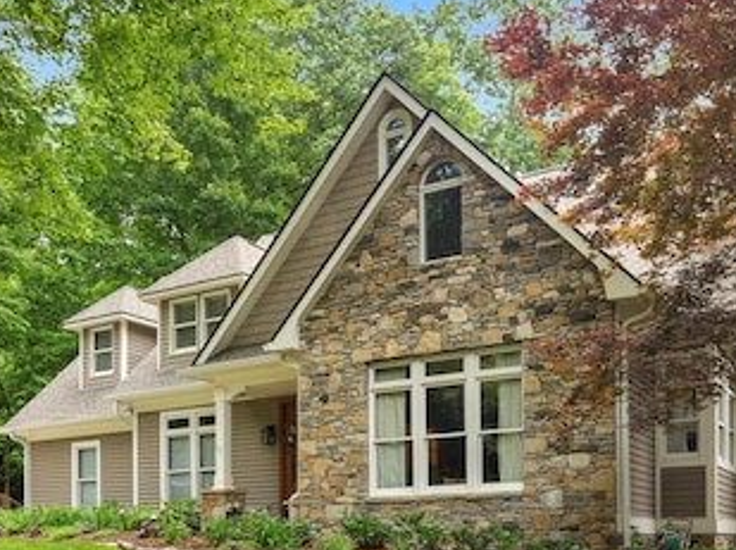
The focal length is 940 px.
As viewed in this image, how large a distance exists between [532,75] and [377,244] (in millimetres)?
4437

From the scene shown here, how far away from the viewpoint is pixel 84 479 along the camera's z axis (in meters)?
19.6

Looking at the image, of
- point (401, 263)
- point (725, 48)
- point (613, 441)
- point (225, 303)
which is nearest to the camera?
point (725, 48)

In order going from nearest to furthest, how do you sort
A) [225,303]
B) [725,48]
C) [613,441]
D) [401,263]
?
[725,48] → [613,441] → [401,263] → [225,303]

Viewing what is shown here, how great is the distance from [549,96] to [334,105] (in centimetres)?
1940

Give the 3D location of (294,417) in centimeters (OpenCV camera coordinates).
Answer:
(-119, 234, 1546)

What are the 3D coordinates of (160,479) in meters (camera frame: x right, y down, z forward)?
(-3.75, 3.73, 17.34)

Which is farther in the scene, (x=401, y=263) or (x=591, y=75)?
(x=401, y=263)

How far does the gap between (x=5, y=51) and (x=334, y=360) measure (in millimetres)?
5481

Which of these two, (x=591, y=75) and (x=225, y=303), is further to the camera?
(x=225, y=303)

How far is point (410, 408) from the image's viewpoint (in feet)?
39.1

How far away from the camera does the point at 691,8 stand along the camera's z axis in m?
7.54

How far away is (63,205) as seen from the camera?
11669mm

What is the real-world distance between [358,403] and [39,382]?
60.1 feet

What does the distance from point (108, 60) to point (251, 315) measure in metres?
5.42

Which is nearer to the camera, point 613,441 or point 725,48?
point 725,48

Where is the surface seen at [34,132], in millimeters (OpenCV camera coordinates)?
(-3772, -1623, 10888)

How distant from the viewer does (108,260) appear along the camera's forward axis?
89.4ft

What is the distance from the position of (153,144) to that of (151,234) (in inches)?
625

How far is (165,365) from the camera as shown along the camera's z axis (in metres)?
17.7

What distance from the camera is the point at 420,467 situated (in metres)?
11.7

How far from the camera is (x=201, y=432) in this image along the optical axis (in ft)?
54.7

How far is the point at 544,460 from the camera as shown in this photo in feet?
34.7
